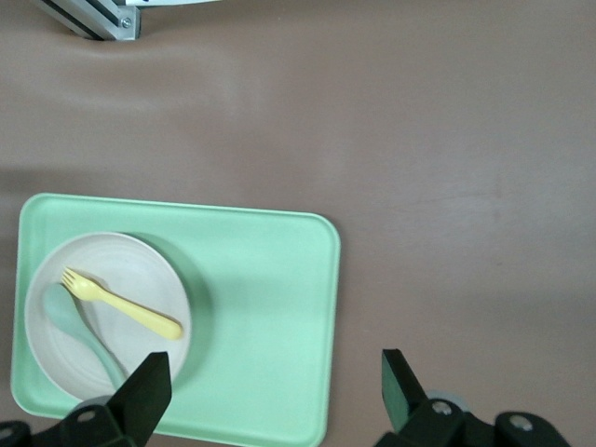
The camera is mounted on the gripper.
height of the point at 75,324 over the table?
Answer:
1.0 inches.
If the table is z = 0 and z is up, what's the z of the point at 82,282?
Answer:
0.9 inches.
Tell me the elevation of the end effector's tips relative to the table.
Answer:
9.2 inches.
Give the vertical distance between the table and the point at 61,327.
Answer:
1.1 inches.
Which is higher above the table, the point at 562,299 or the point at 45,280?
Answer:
The point at 45,280.
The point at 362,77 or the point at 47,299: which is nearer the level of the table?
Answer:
The point at 362,77.
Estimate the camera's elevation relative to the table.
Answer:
15.5 inches.
